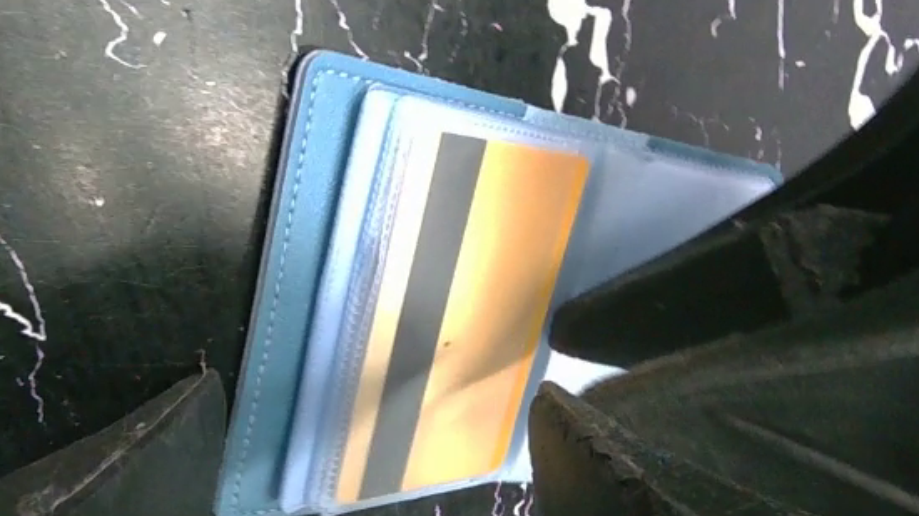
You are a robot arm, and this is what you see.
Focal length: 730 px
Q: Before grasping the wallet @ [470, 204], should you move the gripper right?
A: Yes.
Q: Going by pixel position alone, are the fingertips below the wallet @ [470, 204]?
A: Yes.
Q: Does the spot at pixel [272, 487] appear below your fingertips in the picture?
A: Yes.
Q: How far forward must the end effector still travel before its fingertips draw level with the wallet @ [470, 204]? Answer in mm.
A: 32mm along the approach axis.
